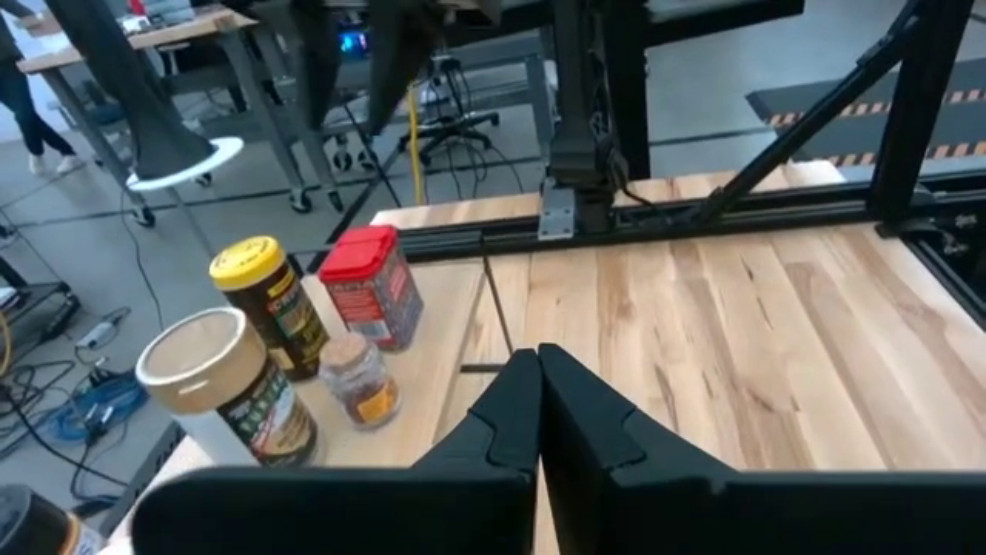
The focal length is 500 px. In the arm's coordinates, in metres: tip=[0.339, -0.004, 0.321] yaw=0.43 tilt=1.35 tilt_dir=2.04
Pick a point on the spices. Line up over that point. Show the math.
Spices: pixel (293, 333)
Going straight down, the gripper lands: below the image
Offset right in the image: about -0.186 m
Offset up in the image: about 0.204 m
Image right, in the arm's axes = (cos(yaw), sin(yaw)) = (cos(0.43), sin(0.43)) = (0.909, 0.417)
Image up, in the arm's axes = (-sin(yaw), cos(yaw)) = (-0.417, 0.909)
Move = offset right * image right + offset up * image up = -0.186 * (0.909, 0.417) + 0.204 * (-0.417, 0.909) = (-0.254, 0.108) m
New position = tip + move = (0.339, -0.004) + (-0.254, 0.108) = (0.085, 0.104) m
Length of the move = sqrt((-0.254)^2 + 0.108^2) = 0.276 m
Lined up before moving (within 0.02 m)? 0.276 >= 0.02, so no
